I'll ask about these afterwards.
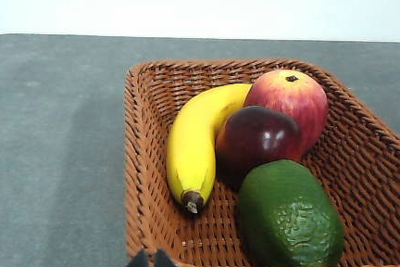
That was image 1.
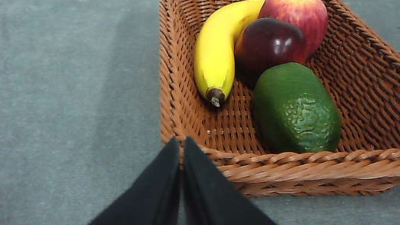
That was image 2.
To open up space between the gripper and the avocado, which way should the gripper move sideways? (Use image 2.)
left
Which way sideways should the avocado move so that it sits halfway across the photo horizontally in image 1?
left
